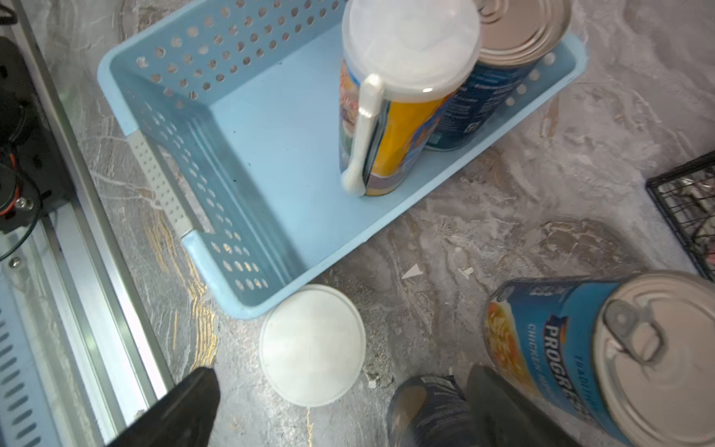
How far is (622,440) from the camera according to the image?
0.135 meters

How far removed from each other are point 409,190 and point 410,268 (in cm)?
6.8

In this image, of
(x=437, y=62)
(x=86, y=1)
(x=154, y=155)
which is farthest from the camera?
(x=86, y=1)

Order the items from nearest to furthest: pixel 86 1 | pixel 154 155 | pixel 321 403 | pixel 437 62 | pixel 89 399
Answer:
pixel 437 62 < pixel 321 403 < pixel 154 155 < pixel 89 399 < pixel 86 1

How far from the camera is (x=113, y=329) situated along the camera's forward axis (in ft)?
0.767

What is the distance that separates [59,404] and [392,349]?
0.281 metres

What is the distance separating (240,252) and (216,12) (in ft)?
0.579

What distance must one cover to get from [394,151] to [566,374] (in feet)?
0.492

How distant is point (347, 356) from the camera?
0.535 feet

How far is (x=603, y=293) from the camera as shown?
0.473 feet

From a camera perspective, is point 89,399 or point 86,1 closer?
point 89,399

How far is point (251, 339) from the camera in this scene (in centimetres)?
23.5

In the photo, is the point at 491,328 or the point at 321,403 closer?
the point at 321,403

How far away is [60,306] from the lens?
9.28 inches

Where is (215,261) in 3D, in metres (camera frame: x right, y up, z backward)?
(-0.087, -0.021, -0.165)

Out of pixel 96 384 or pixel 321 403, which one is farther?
pixel 96 384

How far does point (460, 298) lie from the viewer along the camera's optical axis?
247 millimetres

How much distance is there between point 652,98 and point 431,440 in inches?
14.75

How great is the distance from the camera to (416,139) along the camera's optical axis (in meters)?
0.170

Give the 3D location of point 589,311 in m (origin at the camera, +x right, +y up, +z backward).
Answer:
(0.119, -0.042, -0.145)

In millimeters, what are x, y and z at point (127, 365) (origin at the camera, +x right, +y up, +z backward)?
(-197, -113, -228)

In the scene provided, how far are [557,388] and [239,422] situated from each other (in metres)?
0.229

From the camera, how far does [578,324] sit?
148 millimetres
